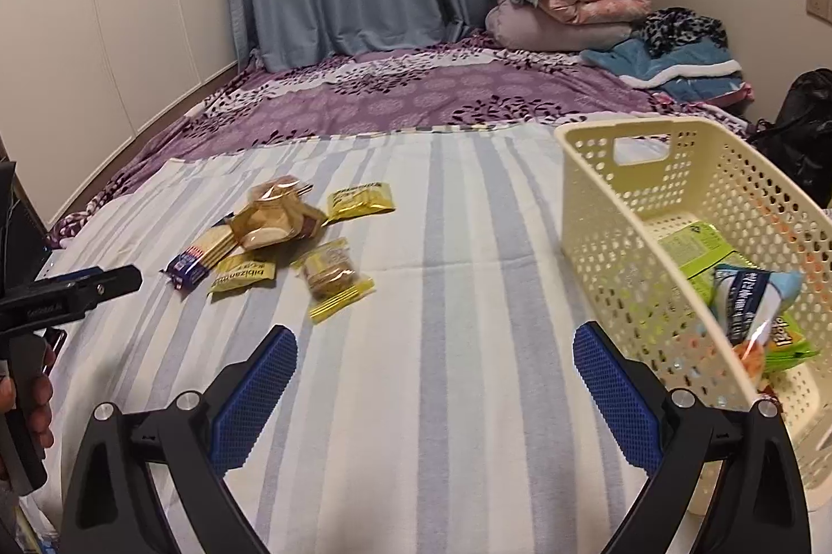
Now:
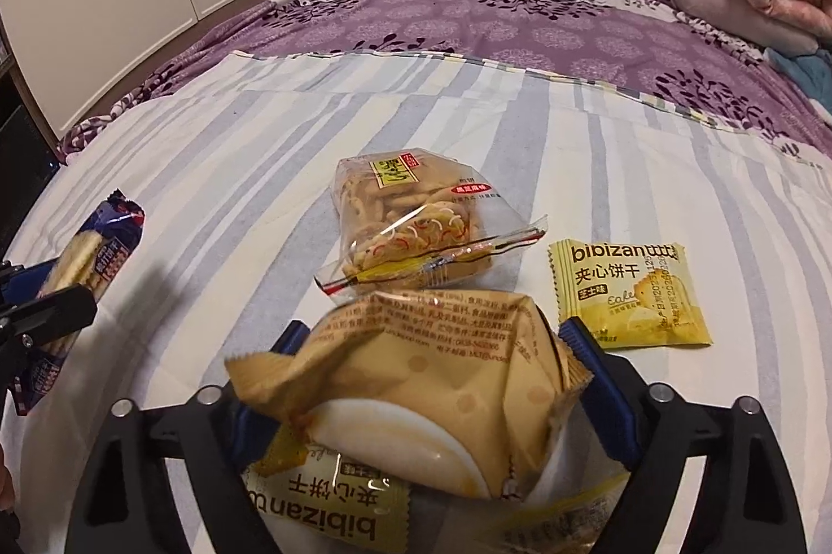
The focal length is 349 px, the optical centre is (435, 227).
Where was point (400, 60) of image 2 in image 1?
[281, 147]
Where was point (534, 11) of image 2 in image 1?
[374, 89]
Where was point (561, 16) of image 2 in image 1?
[393, 87]
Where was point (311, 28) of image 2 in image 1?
[220, 135]
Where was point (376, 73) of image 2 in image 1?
[268, 158]
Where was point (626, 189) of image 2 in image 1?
[372, 173]
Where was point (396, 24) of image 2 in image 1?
[278, 123]
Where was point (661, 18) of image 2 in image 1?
[480, 62]
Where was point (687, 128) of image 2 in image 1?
[463, 138]
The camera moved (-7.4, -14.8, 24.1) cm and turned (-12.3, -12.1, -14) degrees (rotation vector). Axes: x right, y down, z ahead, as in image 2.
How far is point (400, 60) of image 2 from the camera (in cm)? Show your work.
In image 1: (281, 147)
Lens distortion: too large to triangulate
Depth: about 45.8 cm
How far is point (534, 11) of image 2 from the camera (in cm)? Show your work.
In image 1: (374, 89)
Lens distortion: too large to triangulate
Depth: about 61.9 cm
